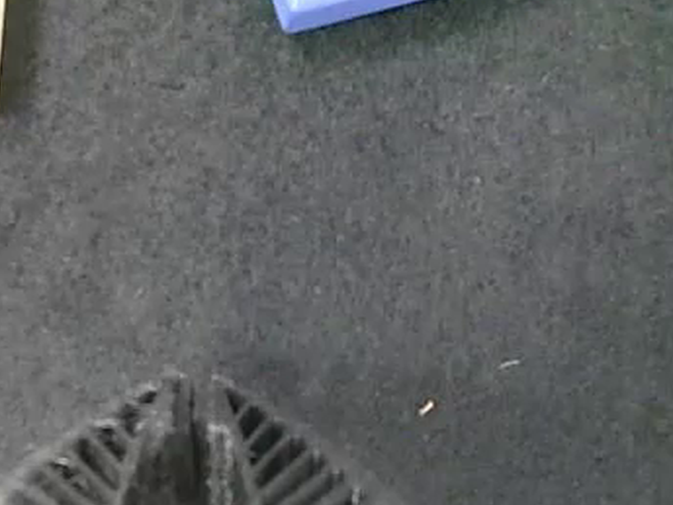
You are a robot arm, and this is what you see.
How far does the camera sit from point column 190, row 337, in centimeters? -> 14.2 centimeters
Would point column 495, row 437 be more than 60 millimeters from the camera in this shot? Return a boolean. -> True
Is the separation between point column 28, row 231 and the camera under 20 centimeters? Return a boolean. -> True
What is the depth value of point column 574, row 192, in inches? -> 6.0 inches
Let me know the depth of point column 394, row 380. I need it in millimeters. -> 145 millimeters
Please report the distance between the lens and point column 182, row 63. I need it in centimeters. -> 14.7 centimeters
